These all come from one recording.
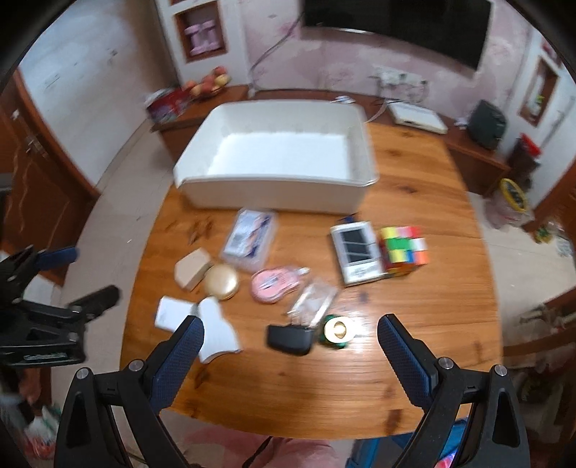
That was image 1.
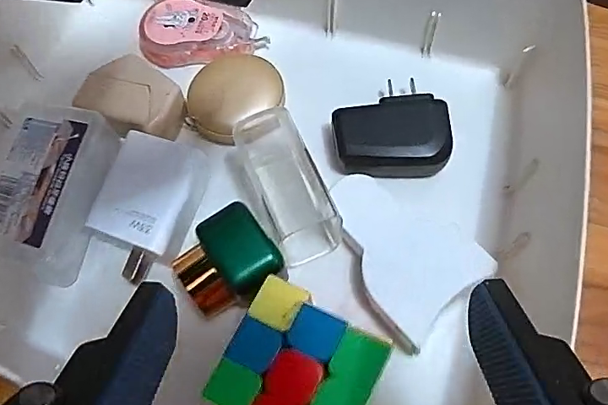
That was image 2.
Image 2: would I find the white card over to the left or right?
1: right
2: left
1: right
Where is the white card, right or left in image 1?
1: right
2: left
2: left
